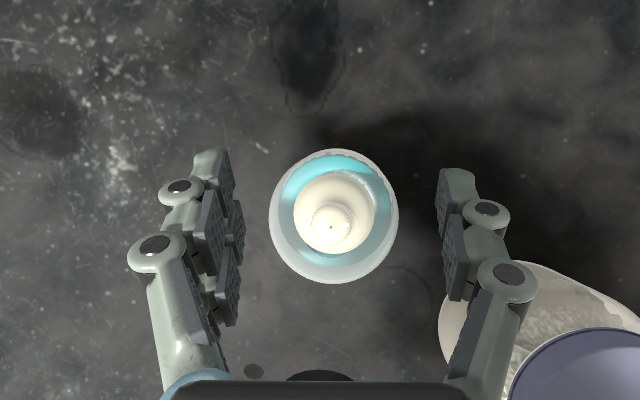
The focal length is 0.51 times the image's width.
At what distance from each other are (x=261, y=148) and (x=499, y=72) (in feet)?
0.542

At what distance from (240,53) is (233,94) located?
28mm

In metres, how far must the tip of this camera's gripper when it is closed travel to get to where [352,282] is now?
0.111

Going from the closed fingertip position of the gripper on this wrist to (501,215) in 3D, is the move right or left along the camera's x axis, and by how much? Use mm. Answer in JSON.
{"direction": "right", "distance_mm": 54}

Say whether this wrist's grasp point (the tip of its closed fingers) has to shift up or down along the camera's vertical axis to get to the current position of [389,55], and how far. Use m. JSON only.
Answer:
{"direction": "up", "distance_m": 0.094}

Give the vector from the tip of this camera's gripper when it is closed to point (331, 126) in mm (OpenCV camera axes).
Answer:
(1, -48, 83)

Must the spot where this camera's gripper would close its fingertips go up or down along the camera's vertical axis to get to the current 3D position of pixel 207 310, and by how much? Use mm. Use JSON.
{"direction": "down", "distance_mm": 37}

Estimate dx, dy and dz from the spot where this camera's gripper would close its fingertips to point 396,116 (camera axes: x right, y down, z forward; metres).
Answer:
(0.045, -0.054, 0.080)

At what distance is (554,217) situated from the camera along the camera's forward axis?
22.4cm

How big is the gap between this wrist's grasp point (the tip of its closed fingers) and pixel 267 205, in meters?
0.101

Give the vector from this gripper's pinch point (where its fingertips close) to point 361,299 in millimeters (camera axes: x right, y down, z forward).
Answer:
(23, 73, 92)

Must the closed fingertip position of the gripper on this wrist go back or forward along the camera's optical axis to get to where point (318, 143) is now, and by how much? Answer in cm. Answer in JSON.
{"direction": "forward", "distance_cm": 8.5}

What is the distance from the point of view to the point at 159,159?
9.41 inches

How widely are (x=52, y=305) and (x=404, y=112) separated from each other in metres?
0.296

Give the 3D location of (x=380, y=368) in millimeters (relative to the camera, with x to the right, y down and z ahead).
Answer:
(44, 121, 242)

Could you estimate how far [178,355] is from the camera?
0.221 ft

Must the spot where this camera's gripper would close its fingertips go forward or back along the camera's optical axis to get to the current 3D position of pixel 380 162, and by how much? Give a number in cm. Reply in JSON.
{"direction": "forward", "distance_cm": 8.3}

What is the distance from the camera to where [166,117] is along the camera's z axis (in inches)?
9.29

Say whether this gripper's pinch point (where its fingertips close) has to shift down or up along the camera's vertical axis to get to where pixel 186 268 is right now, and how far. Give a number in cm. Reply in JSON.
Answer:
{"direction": "down", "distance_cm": 2.0}

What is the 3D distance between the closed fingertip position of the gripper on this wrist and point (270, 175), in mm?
99
